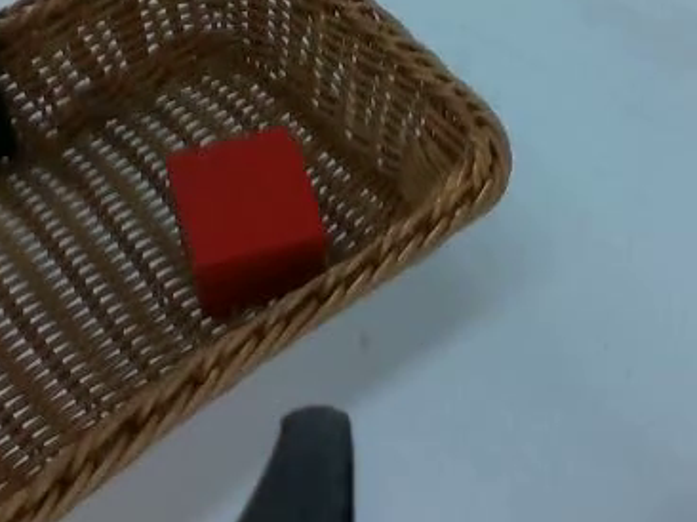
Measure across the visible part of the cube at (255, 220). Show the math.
Actual size ≈ 6.1 cm
Endpoints: (184, 239), (316, 204)
Size in the image = sqrt((316 - 184)^2 + (239 - 204)^2) = 137 px
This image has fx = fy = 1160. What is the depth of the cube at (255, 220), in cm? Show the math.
Distance from the camera = focal length * actual size / size in the image = 1160 * 6.1 / 137 = 51.6 cm
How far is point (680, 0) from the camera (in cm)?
80.7
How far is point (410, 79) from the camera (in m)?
0.54
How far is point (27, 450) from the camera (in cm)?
51.0
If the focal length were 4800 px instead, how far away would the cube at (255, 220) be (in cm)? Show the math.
Distance from the camera = focal length * actual size / size in the image = 4800 * 6.1 / 137 = 213.7 cm
